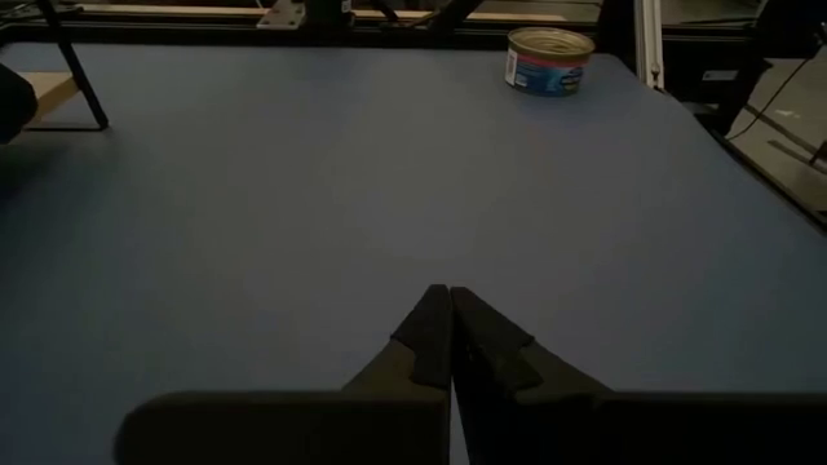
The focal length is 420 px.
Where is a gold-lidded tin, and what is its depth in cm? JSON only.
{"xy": [549, 52], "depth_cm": 39.1}
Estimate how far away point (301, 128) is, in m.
0.349
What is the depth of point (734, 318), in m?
0.216
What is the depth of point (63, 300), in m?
0.209
